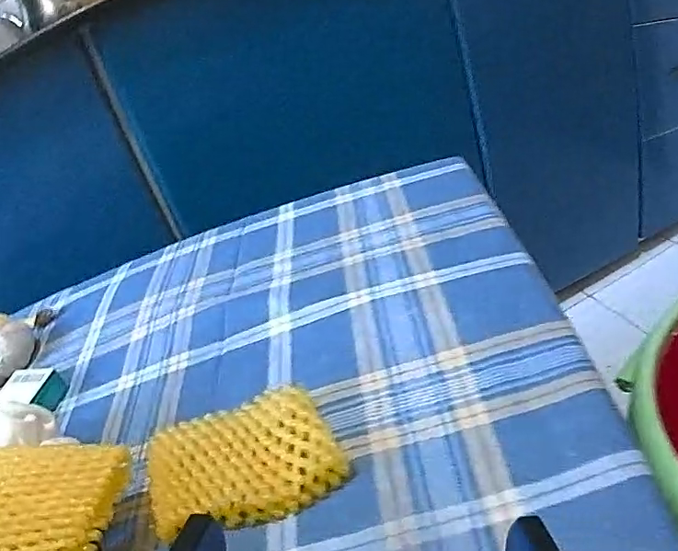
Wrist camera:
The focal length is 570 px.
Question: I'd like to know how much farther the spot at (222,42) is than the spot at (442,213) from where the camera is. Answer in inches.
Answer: 10.4

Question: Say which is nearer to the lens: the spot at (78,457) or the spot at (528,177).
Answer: spot at (78,457)

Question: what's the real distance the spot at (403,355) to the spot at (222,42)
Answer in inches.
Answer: 20.9

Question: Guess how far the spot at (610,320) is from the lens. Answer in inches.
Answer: 39.9

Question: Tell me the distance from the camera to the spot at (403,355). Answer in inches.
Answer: 10.7

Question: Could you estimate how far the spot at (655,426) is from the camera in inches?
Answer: 8.2

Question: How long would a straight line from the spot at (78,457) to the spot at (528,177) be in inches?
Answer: 34.0

